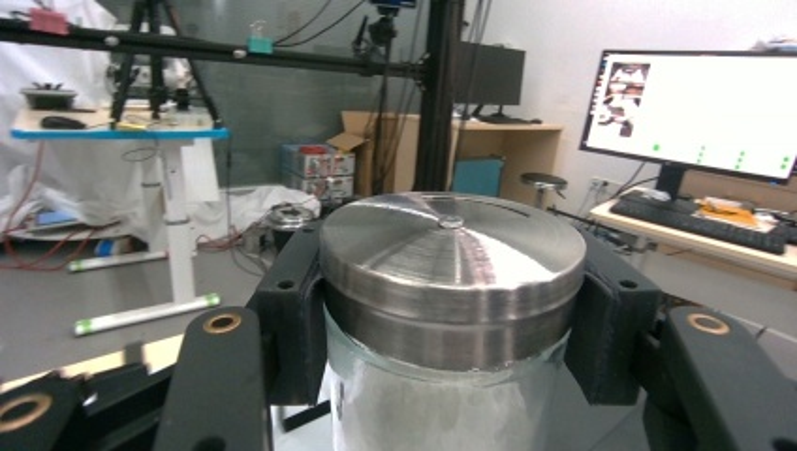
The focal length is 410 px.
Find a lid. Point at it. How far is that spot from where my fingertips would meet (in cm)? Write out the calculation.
Where the fingertips would meet: pixel (429, 249), depth ~ 11.2 cm
Lid: pixel (452, 267), depth ~ 7.3 cm
Forward = object depth - fingertip depth = 7.3 - 11.2 = -3.9 cm
Right of the fingertips ~ 0.1 cm
Down from the fingertips ~ 0.1 cm
Straight-line distance = sqrt(forward**2 + right**2 + down**2) = sqrt((-3.9)**2 + 0.1**2 + 0.1**2) = 3.9 cm
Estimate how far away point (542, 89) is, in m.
3.219
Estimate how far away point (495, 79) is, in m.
3.154
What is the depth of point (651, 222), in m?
1.231
